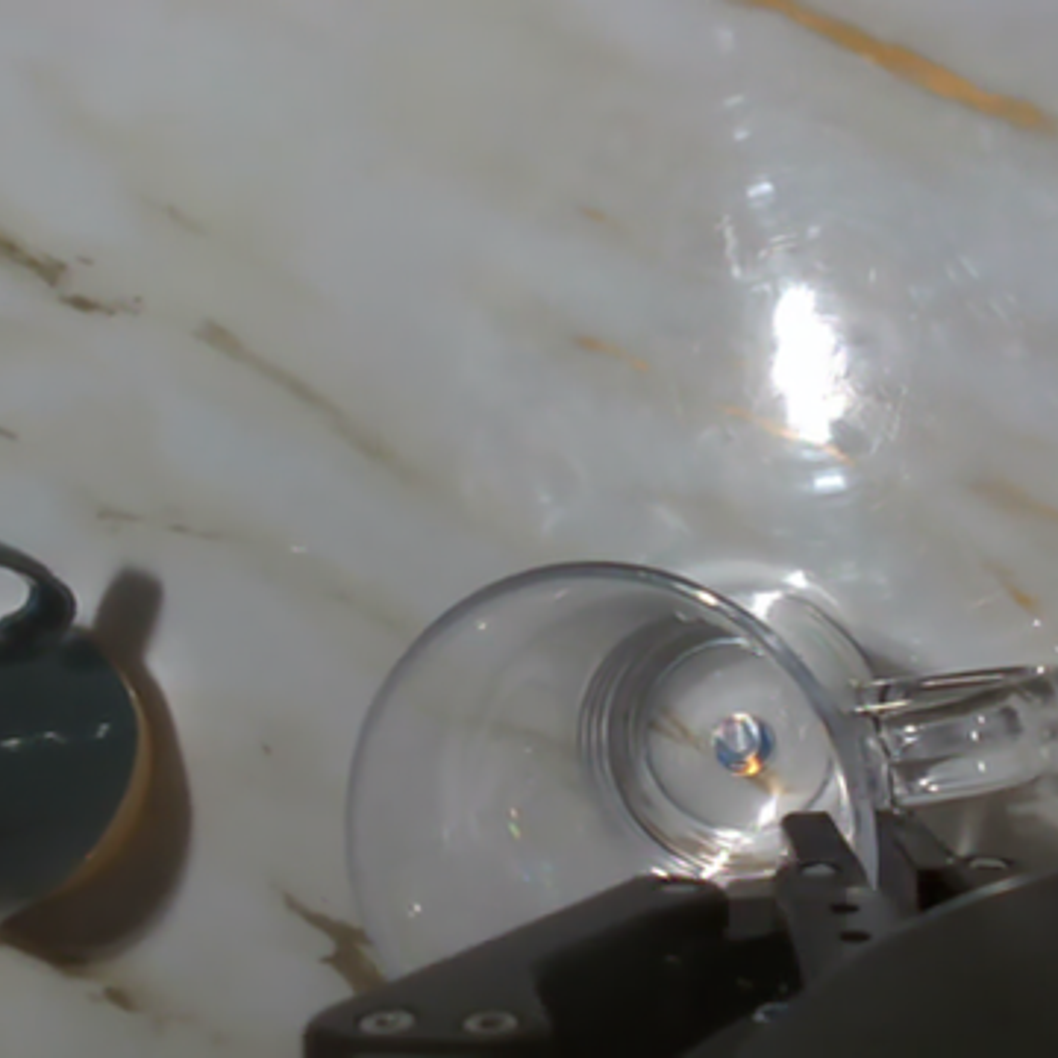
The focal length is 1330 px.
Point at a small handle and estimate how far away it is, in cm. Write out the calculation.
Pixel: (994, 730)
Opposite edges: (970, 672), (990, 791)
Span in pixels = sqrt((990 - 970)**2 + (791 - 672)**2) = 121 px
True span ~ 3.0 cm
Distance = focal length * true span / span in pixels = 1330 * 3.0 / 121 = 33.0 cm
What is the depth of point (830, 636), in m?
0.334
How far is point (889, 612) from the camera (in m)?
0.334
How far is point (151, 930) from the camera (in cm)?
39.2
